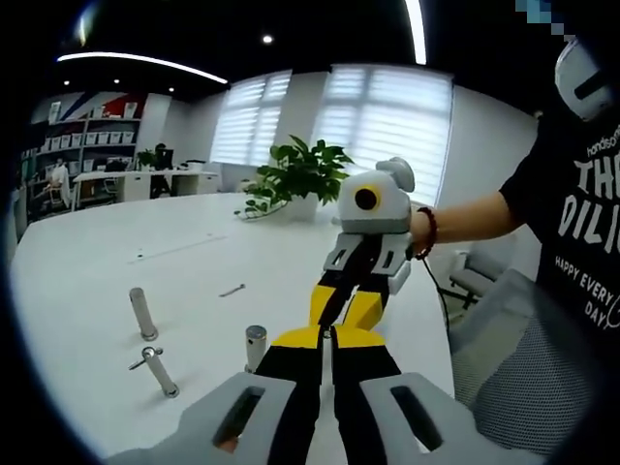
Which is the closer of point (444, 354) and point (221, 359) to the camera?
point (221, 359)

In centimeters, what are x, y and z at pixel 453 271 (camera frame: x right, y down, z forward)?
(111.4, 30.5, 145.5)

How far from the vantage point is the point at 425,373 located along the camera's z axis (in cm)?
20.5

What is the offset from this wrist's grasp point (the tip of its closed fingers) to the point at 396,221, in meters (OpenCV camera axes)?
(0.072, -0.073, 0.080)

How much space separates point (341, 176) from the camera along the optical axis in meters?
0.798

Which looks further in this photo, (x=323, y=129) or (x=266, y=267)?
(x=323, y=129)

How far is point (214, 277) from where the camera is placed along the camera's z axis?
331mm

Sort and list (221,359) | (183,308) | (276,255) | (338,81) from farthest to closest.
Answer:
(338,81) > (276,255) > (183,308) > (221,359)

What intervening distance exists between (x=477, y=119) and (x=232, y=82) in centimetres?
469.3

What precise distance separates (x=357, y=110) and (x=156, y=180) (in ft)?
11.328

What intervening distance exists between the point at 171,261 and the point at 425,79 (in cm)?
311.9

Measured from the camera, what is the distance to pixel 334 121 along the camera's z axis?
2.515 m

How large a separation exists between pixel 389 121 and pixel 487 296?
2.552m

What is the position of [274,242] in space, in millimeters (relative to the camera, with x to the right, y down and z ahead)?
(-133, 20, 567)

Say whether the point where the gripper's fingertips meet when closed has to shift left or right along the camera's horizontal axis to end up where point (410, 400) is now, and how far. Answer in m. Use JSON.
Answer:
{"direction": "right", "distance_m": 0.025}

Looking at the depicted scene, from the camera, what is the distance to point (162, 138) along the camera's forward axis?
3557mm

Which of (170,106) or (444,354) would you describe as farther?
(170,106)

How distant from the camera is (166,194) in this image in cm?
296.4

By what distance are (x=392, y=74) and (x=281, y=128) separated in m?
1.892

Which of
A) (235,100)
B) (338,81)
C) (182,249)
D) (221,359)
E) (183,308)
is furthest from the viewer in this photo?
(235,100)

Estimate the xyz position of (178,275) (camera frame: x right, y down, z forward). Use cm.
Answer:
(-25.9, 7.3, 30.1)

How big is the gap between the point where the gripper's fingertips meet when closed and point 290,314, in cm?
19.6

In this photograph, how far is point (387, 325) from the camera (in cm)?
30.8

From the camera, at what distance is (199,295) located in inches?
10.68

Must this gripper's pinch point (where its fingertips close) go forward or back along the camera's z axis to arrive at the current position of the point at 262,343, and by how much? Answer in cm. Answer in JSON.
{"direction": "forward", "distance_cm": 4.6}

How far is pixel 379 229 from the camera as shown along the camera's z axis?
21.2 centimetres

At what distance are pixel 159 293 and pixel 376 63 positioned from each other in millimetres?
3317
